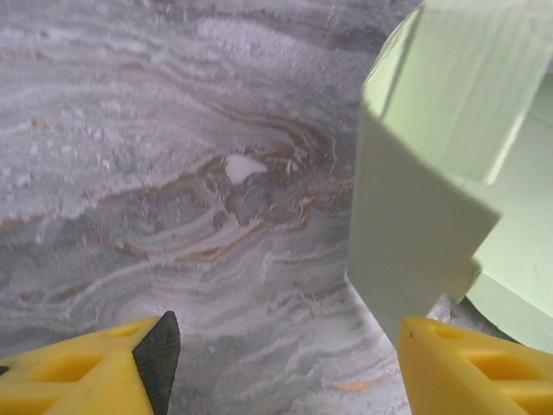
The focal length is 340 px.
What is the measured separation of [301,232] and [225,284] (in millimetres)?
45

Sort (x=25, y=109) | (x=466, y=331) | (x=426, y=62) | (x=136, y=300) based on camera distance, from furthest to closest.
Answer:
(x=25, y=109)
(x=136, y=300)
(x=426, y=62)
(x=466, y=331)

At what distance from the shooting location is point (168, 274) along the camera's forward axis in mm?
139

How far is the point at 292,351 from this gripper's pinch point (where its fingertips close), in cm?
4.9

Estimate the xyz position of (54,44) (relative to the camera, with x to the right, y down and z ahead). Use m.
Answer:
(-0.127, -0.092, 0.188)

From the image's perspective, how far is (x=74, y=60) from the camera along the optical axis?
0.185 metres

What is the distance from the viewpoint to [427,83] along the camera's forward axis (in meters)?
0.107

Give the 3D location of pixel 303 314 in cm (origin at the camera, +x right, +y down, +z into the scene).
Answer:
(1.0, 4.5, 14.5)

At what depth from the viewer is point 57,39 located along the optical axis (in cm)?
19.1

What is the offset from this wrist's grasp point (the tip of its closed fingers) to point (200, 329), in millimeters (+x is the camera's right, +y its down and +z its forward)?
(-33, 12, 38)

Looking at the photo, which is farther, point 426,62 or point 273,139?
point 273,139

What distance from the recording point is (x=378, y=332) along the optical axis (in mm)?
150

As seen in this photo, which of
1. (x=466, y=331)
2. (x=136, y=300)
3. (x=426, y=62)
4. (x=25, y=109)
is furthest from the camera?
(x=25, y=109)

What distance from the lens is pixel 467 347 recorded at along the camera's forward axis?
70 mm

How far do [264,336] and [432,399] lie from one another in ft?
0.247

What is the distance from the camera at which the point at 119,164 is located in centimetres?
15.9

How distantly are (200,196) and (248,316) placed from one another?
6.0 cm

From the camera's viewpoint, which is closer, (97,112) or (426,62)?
(426,62)

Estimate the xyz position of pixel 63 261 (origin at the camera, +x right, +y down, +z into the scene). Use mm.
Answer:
(-84, 21, 131)

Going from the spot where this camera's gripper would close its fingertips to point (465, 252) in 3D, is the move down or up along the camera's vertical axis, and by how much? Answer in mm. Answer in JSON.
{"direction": "up", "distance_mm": 24}

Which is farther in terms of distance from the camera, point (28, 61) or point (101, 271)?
point (28, 61)

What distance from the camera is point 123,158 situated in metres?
0.161

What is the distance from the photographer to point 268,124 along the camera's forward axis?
7.83 inches

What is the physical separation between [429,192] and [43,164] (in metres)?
0.158

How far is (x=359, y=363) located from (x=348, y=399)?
0.014 m

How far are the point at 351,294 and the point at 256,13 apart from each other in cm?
22.1

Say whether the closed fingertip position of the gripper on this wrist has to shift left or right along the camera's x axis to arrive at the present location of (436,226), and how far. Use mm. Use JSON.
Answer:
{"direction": "right", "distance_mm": 37}
